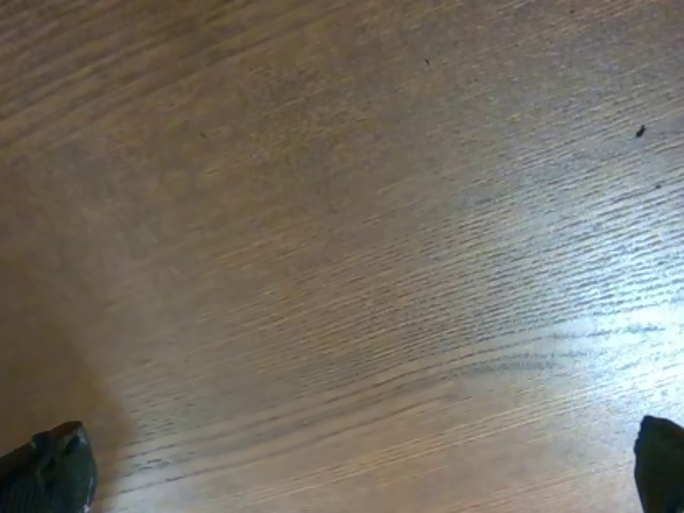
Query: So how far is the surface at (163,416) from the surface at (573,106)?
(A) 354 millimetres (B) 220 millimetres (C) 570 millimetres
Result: (B) 220 millimetres
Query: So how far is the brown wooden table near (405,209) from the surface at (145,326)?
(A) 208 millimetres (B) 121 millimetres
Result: (B) 121 millimetres
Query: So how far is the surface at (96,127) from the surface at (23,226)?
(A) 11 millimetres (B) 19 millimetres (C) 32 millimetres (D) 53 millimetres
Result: (D) 53 millimetres
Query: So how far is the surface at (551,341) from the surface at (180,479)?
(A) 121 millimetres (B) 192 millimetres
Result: (B) 192 millimetres
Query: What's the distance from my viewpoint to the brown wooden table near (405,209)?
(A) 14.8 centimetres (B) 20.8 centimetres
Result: (B) 20.8 centimetres
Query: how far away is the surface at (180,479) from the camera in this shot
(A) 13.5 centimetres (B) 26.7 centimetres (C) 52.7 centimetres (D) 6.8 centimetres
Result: (B) 26.7 centimetres
